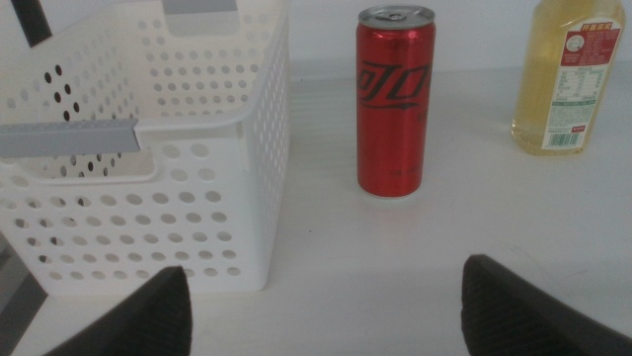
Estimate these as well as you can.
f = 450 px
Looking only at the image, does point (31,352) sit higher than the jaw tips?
No
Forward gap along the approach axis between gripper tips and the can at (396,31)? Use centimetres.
20.4 centimetres
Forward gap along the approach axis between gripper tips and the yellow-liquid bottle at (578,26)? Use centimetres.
25.7 centimetres
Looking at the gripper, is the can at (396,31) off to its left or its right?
Right
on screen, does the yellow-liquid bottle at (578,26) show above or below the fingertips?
Above
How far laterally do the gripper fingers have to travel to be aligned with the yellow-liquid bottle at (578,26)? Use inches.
Right: 7.6 inches
